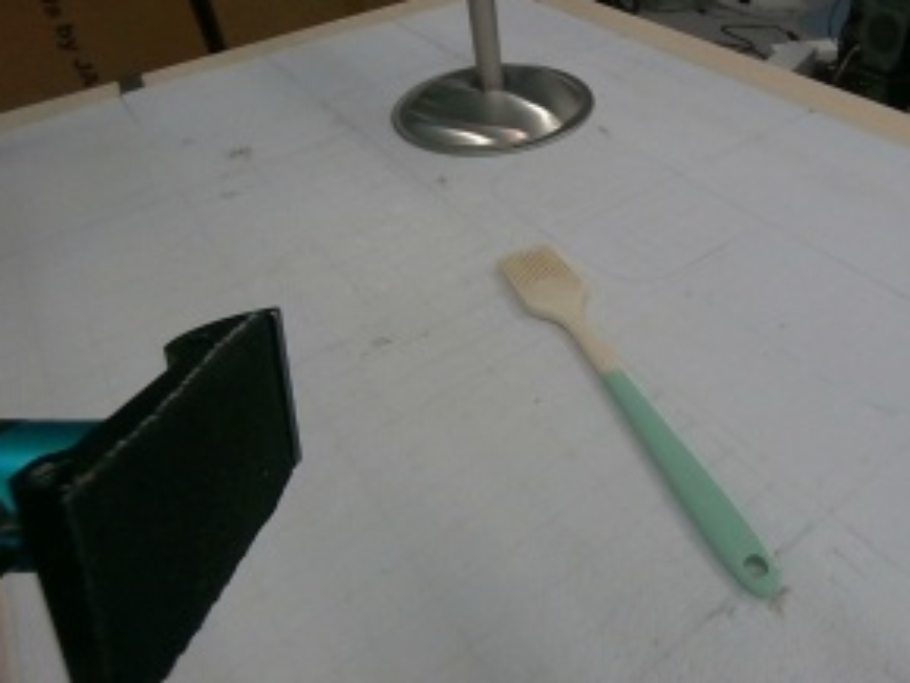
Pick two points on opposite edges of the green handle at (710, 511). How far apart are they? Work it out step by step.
Real size ~ 10.8 cm
Edges: (606, 372), (772, 594)
Size in pixels = sqrt((772 - 606)**2 + (594 - 372)**2) = 277 px
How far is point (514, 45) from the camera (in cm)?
59.8
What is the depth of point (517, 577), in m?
0.231
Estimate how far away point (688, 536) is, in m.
0.239
